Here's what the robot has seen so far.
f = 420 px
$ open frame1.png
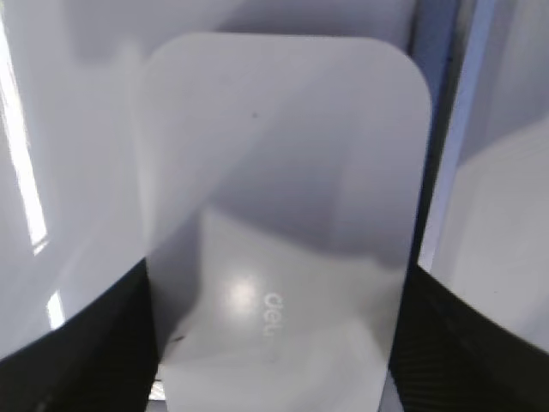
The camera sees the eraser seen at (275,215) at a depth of nine centimetres.
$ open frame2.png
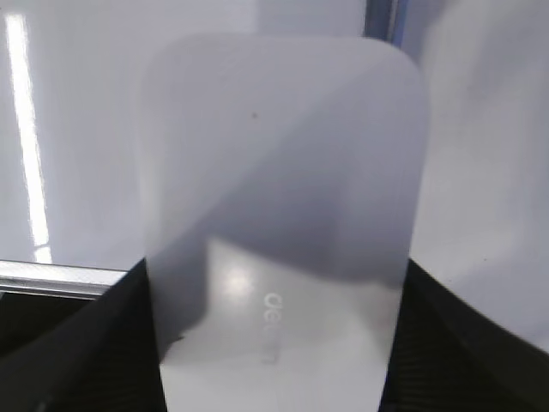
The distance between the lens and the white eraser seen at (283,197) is nine centimetres.
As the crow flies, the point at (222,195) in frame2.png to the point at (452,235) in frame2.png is eighteen centimetres.
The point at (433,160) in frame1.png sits thirteen centimetres from the camera.
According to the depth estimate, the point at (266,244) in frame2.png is ten centimetres from the camera.
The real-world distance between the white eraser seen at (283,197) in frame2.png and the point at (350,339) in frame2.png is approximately four centimetres.
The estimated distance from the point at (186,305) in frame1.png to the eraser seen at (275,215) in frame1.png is three centimetres.
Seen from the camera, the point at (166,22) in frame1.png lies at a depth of twelve centimetres.
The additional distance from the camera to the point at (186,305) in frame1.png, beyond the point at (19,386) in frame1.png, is four centimetres.
